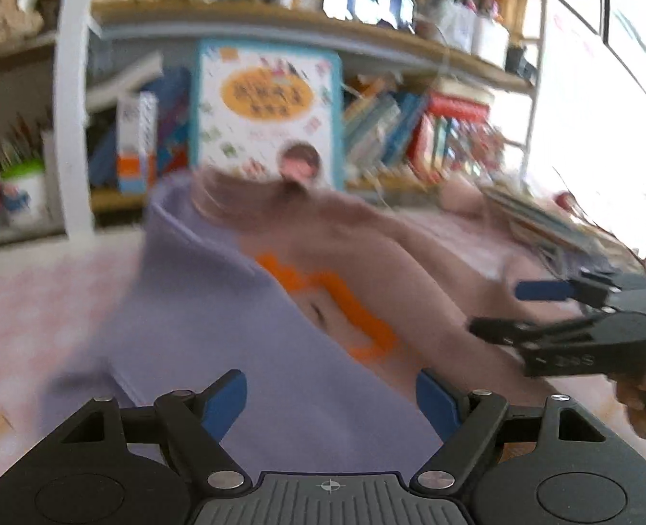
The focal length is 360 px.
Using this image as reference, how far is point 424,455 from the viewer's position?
0.17 m

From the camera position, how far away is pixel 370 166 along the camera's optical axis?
686mm

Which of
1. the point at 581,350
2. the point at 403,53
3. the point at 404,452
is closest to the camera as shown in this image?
the point at 581,350

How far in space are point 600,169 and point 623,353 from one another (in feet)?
6.24

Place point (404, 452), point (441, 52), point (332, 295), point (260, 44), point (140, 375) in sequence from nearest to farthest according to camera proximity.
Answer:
point (404, 452)
point (140, 375)
point (332, 295)
point (260, 44)
point (441, 52)

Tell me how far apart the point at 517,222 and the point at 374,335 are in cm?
44.8

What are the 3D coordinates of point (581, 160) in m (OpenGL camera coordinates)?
(1.229, 0.517, -1.338)

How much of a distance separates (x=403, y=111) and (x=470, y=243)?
12.90 inches

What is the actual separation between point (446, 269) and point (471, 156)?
0.48m

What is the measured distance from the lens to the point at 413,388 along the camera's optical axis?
22.3 centimetres

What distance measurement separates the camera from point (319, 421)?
191 millimetres

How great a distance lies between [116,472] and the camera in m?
0.05

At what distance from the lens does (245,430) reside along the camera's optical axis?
0.585 feet

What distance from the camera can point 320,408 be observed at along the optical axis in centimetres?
20.0

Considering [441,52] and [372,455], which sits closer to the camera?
[372,455]

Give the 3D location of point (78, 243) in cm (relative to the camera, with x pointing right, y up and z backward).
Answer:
(-33.2, 3.2, -40.4)

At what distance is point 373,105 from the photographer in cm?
64.4

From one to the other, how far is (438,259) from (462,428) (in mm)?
342

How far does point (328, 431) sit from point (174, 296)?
17.3 cm

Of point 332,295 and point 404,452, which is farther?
point 332,295

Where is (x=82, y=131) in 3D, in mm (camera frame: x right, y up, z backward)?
(-322, 182, -378)

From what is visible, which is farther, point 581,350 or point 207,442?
point 581,350

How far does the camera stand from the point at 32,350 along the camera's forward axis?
21.4 cm
